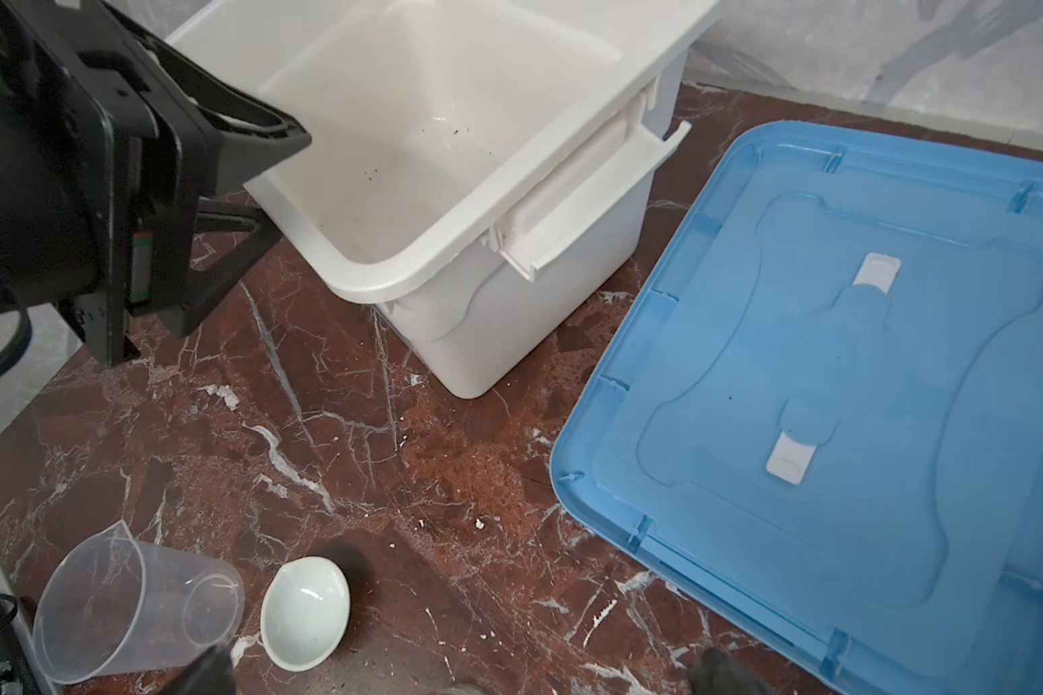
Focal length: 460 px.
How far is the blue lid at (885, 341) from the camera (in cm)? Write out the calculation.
Actual span ≈ 33.6 cm
Opposite edges: (779, 651), (953, 146)
Span in pixels = √((953 − 779)² + (651 − 146)²) = 534 px
Distance from the camera = focal length × actual span ÷ span in pixels = 460 × 33.6 ÷ 534 = 28.9 cm
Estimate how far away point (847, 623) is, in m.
0.238
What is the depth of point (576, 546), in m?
0.292
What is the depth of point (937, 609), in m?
0.230
